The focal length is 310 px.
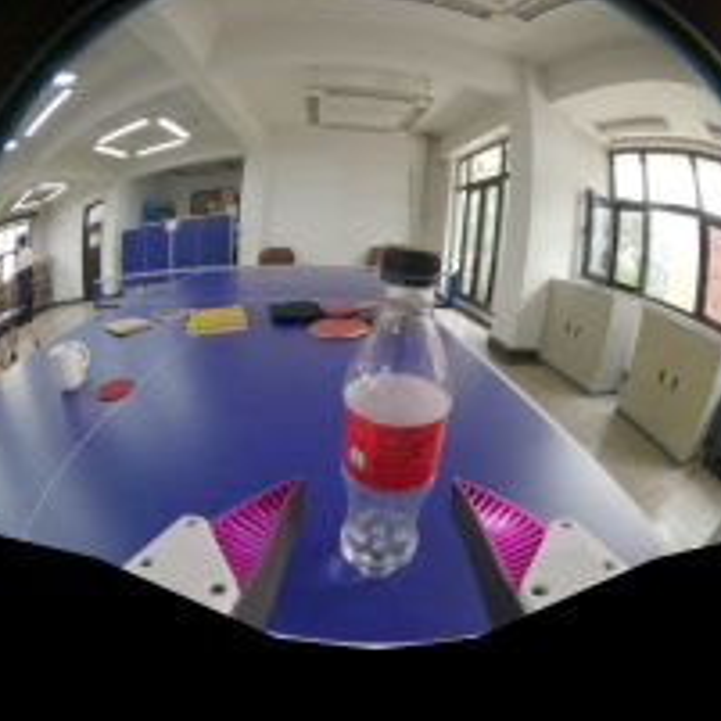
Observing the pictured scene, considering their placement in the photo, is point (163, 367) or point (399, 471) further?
point (163, 367)

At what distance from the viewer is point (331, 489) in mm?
314

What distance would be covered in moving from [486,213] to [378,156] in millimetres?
2755

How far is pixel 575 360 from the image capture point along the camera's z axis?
2.436 metres

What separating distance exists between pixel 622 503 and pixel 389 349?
370mm

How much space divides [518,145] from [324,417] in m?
3.563

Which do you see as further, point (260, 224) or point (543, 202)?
point (260, 224)

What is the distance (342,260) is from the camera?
6.326 meters

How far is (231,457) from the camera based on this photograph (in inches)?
13.69

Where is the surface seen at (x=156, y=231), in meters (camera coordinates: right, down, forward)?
(-4.525, -2.826, 5.324)

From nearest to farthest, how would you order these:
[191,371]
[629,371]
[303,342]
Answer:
[191,371] → [303,342] → [629,371]

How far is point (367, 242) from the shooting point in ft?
20.450

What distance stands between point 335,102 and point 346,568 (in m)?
5.945

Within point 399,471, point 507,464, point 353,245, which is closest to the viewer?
point 399,471

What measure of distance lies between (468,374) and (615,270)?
12.743 ft

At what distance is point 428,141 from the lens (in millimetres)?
5467

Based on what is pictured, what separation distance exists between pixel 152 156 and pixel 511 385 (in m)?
8.154

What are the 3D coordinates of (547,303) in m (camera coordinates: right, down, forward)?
(1.961, -0.618, 2.860)

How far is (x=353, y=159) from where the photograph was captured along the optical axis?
5521 mm

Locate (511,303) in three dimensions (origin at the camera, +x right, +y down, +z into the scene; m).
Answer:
(1.582, -0.614, 3.009)

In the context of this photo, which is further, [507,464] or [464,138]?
[464,138]

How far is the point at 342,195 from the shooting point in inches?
228.82

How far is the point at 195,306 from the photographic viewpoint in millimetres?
1133
